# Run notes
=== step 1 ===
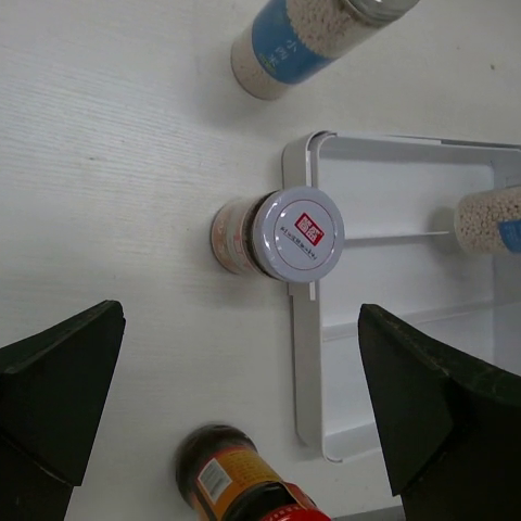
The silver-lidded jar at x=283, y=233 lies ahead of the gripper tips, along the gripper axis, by ten centimetres.
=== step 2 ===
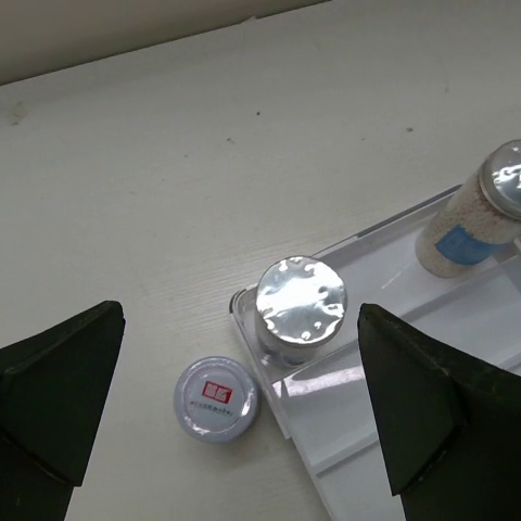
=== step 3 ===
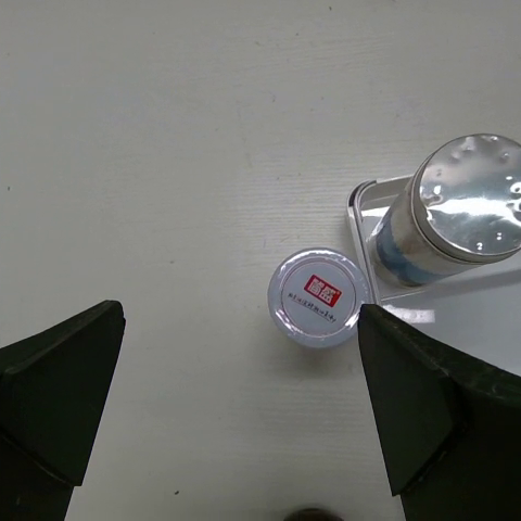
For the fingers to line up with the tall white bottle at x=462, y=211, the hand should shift ten centimetres to the right.
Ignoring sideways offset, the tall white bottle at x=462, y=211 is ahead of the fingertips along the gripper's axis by six centimetres.
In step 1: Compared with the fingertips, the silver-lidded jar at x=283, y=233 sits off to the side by two centimetres to the right.
